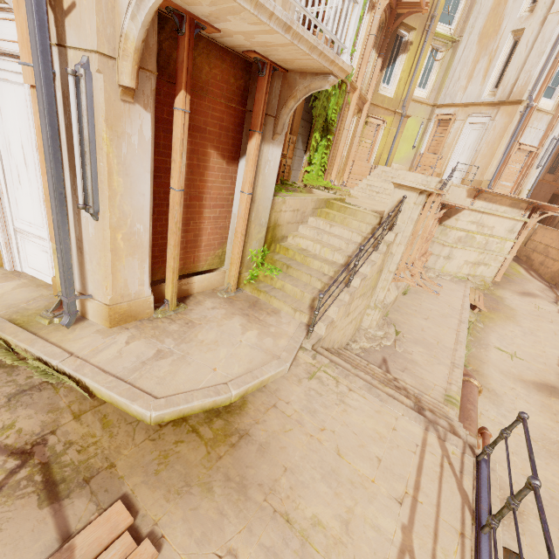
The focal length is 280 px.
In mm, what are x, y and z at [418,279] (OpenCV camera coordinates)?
(6939, -22, 13922)

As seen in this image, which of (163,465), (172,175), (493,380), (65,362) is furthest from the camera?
(493,380)

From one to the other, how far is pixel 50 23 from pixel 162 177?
1966mm

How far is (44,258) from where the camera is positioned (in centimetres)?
504

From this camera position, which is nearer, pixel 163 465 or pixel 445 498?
pixel 163 465

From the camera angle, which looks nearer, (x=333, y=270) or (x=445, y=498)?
(x=445, y=498)

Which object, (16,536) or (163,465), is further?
(163,465)

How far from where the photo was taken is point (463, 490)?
3.46 meters

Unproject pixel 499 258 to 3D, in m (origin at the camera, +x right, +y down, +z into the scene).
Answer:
(13.18, -1.23, 16.77)

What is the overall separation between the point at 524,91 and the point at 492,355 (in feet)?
47.0

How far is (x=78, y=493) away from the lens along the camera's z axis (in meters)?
2.63

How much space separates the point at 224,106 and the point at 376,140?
14.8 metres

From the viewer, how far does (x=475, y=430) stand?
723 cm

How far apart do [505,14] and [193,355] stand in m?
24.4

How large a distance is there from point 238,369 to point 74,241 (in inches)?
122

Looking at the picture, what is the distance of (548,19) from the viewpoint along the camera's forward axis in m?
14.1

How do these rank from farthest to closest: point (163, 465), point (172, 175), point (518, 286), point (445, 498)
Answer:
point (518, 286), point (172, 175), point (445, 498), point (163, 465)

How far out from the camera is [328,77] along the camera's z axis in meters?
4.44

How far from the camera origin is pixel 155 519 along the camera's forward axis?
8.46 feet

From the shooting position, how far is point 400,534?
289cm

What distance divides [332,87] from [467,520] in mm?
13205

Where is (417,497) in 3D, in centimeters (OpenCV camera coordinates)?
(161, 254, 326)

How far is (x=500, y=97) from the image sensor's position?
16.1 metres
